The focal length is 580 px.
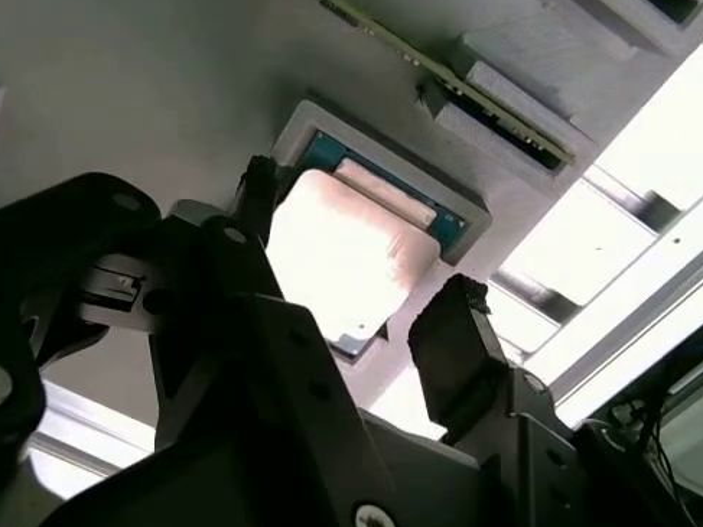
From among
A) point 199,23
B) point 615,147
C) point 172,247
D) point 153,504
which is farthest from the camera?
point 615,147

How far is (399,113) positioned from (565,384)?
0.382ft

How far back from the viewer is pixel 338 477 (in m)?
0.066

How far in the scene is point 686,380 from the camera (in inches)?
38.37

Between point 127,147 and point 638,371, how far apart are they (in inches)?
7.08

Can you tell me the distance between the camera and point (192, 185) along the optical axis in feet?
0.523

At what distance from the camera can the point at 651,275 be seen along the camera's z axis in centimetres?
18.3

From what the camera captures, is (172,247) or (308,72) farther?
(308,72)

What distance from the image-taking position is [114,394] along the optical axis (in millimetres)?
199

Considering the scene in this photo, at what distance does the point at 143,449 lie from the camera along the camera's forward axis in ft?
0.729

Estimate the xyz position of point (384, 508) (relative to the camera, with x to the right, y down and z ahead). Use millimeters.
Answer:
(4, 28, 65)

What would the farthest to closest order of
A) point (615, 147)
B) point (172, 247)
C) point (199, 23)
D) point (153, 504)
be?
point (615, 147)
point (199, 23)
point (172, 247)
point (153, 504)

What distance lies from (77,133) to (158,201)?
2.8 cm

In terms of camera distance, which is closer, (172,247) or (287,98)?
(172,247)

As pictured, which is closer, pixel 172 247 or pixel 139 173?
pixel 172 247

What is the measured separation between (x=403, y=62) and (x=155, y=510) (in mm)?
119

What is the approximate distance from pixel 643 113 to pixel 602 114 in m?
0.015

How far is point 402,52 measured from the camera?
13.8cm

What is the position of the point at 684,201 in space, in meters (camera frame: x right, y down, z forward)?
(0.096, -0.018, 0.171)

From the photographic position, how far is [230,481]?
67 mm

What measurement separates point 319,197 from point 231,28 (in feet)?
0.151

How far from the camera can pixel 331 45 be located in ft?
0.467

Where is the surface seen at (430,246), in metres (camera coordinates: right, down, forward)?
(0.021, -0.004, 0.154)
